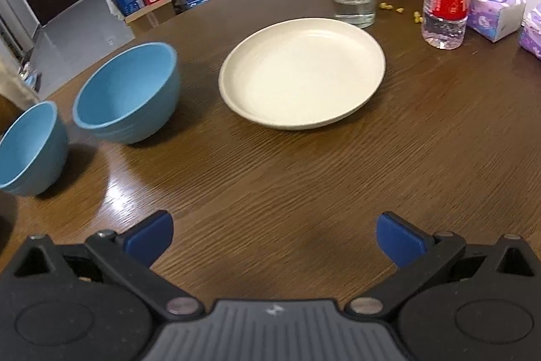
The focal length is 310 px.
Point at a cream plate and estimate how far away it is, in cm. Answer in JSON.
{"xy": [297, 74], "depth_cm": 38.6}
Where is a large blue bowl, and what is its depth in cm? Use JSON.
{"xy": [129, 99], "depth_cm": 40.8}
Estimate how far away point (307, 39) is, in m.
0.420
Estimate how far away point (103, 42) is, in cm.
242.1
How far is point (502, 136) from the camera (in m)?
0.277
